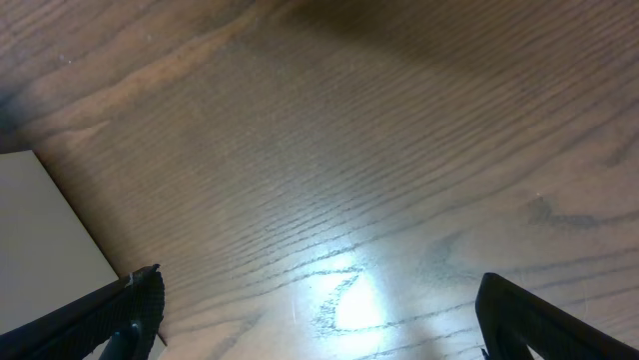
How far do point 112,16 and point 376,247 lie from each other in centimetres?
24.4

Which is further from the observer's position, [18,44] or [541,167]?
[18,44]

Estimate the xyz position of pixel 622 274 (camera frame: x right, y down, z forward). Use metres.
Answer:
(0.207, 0.065, 0.218)

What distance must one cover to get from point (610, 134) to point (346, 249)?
0.183 metres

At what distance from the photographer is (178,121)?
23.0 cm

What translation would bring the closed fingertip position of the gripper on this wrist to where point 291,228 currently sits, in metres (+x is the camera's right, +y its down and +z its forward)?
(-0.018, 0.002, 0.143)

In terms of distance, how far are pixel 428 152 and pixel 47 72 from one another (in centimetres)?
27.7

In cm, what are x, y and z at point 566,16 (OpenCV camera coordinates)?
(14.7, -9.5, 18.8)

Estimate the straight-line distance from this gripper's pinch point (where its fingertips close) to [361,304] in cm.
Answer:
16.6

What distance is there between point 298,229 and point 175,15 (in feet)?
0.551

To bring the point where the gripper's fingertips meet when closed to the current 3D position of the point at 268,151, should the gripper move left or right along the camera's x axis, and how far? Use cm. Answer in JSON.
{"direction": "left", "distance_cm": 3.4}

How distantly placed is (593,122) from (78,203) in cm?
36.8

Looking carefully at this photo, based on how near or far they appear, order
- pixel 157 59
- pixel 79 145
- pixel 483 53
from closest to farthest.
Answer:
pixel 483 53 < pixel 157 59 < pixel 79 145

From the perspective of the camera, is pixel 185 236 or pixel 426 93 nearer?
pixel 426 93

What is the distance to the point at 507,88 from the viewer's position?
0.656 feet

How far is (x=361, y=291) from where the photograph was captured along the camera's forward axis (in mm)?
243

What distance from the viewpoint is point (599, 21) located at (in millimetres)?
187

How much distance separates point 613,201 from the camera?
20.8 cm

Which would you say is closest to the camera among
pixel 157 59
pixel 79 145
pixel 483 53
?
pixel 483 53

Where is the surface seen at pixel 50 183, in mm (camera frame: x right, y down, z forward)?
(-205, 4, 247)

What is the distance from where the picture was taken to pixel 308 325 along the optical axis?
0.836 feet

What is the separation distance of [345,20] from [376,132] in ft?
0.240

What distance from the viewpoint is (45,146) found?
0.246 meters

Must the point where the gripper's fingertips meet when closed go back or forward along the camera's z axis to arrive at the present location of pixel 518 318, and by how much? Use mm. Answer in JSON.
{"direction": "back", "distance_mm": 19}

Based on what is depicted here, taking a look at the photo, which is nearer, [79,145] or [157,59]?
[157,59]

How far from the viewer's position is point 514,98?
20.1 cm

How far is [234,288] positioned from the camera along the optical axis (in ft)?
0.836
